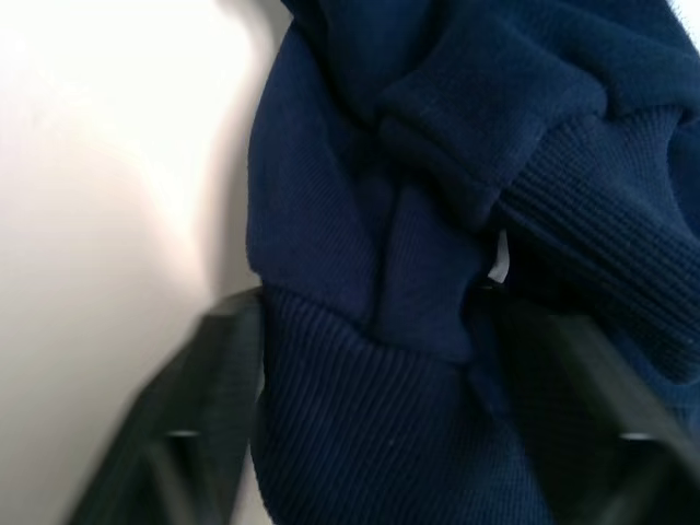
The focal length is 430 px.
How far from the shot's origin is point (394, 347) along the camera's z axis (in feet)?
0.272

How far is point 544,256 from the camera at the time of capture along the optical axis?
0.259 ft

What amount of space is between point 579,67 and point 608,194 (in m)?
0.029

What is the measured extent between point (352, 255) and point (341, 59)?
0.048 meters

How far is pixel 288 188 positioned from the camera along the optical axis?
0.094 metres

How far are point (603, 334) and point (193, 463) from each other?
0.233ft

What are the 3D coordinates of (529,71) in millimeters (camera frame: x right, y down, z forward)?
(34, -35, 78)

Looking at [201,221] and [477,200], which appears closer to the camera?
[477,200]

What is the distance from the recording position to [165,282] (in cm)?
11.2

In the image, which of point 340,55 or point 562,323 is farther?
point 340,55

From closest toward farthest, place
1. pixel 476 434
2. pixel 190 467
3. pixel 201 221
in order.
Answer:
pixel 190 467 → pixel 476 434 → pixel 201 221

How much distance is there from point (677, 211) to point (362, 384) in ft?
0.210

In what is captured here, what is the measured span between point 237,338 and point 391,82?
2.51 inches

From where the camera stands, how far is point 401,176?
0.301 ft

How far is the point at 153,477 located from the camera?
0.058 m

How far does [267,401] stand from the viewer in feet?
0.275

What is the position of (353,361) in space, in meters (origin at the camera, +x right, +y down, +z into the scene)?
(0.002, 0.019, 0.083)

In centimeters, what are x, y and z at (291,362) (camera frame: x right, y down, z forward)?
(-1.0, 2.0, 8.5)

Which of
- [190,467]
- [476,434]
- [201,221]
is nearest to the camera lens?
[190,467]

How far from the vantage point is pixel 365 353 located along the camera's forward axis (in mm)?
83

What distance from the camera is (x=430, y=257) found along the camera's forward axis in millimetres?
87

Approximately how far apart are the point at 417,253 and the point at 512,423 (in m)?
0.039
